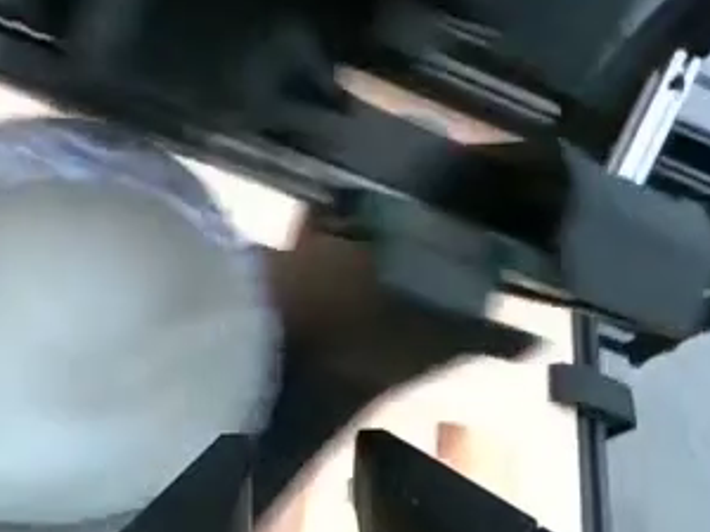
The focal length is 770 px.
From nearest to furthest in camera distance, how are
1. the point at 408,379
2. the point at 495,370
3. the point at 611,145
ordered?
the point at 408,379
the point at 495,370
the point at 611,145

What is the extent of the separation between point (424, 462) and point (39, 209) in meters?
0.058

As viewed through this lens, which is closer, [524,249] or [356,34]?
[356,34]

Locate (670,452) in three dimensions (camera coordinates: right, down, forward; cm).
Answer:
(63.4, 38.5, 165.7)

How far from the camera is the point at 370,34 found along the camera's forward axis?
0.314 ft

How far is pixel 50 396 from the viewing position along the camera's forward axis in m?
0.106

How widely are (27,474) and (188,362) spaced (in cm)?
2.9

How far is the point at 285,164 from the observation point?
0.364 ft

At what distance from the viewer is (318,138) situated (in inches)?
4.41

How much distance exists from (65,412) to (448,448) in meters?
0.333

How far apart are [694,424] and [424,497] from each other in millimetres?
1824

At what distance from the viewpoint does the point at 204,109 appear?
0.092 meters

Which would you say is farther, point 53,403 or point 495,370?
point 495,370

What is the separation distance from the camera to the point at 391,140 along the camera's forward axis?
4.74 inches

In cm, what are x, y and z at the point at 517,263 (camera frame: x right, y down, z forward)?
(2.4, 0.0, 12.1)

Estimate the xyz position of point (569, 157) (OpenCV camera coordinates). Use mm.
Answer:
(29, -15, 114)

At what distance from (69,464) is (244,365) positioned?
0.030m

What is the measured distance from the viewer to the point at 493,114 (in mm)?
588

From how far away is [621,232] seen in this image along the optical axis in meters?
0.113

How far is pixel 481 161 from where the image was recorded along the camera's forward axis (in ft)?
0.417

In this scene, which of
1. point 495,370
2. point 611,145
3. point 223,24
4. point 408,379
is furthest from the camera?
point 611,145

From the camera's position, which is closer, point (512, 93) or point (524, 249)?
point (524, 249)

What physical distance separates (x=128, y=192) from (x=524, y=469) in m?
0.377
